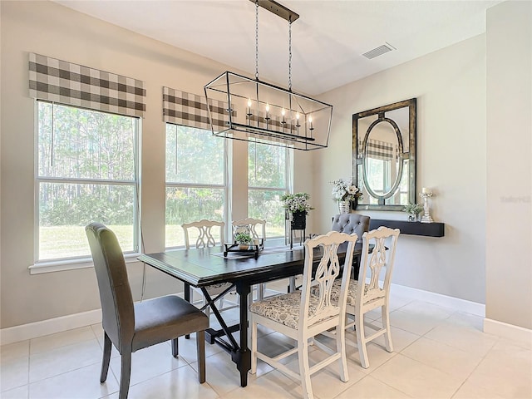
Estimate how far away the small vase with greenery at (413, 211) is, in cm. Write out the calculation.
Edge pixels: (403, 209), (422, 209)
Real size ≈ 25.0 cm
Apparent size = 422 − 403 = 19 px
Focal length ≈ 290 px
Distance from the camera = focal length × real size / apparent size = 290 × 25.0 / 19 = 381.6 cm
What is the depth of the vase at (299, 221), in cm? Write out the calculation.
Edge pixels: (298, 210), (298, 230)
Real size ≈ 19.4 cm
Apparent size = 230 − 210 = 20 px
Distance from the camera = focal length × real size / apparent size = 290 × 19.4 / 20 = 281.3 cm
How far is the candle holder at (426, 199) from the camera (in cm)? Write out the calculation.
Edge pixels: (426, 187), (426, 222)
Real size ≈ 44.0 cm
Apparent size = 222 − 187 = 35 px
Distance from the camera = focal length × real size / apparent size = 290 × 44.0 / 35 = 364.6 cm
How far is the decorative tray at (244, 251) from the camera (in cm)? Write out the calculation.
Edge pixels: (224, 248), (263, 248)
Real size ≈ 35.1 cm
Apparent size = 263 − 224 = 39 px
Distance from the camera = focal length × real size / apparent size = 290 × 35.1 / 39 = 261.0 cm
